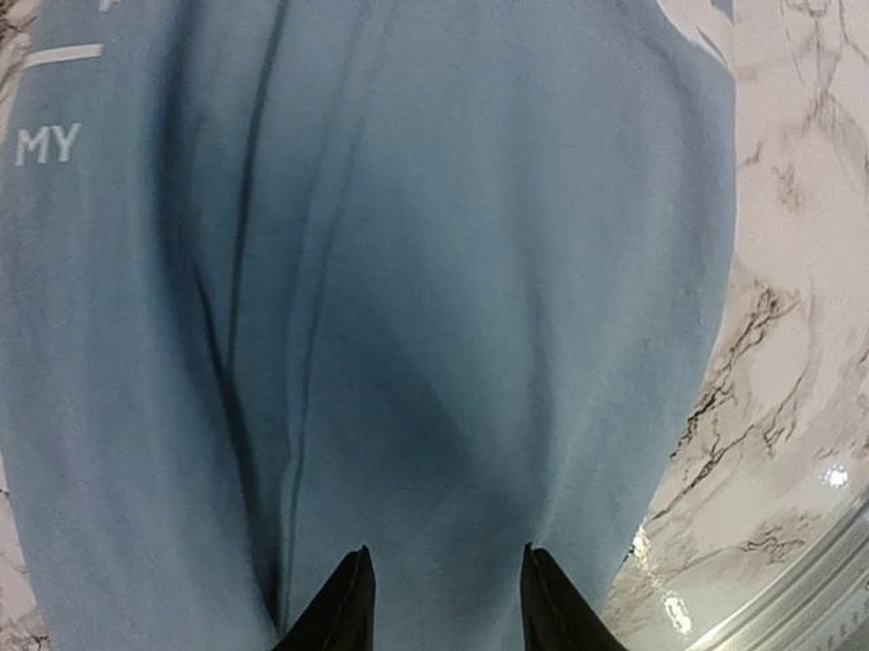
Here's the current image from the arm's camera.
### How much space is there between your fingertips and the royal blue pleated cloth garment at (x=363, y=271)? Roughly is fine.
8 centimetres

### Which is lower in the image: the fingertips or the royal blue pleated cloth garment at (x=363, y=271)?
the fingertips

